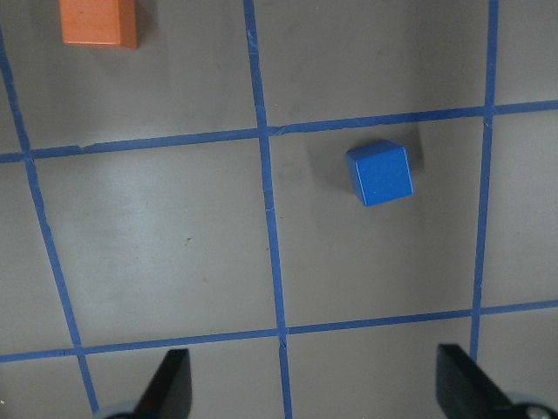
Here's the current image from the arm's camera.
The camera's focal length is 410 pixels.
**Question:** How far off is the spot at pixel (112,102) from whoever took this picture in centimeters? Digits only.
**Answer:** 40.6

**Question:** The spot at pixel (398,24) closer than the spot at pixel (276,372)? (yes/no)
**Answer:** yes

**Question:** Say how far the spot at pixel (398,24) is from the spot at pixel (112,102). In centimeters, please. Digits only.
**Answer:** 29.3

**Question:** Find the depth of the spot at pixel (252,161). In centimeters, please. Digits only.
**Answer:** 42.8

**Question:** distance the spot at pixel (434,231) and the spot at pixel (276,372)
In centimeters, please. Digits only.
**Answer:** 25.6

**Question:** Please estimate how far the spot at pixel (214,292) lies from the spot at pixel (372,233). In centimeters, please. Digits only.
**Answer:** 19.4

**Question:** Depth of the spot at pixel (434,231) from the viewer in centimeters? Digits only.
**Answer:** 45.8

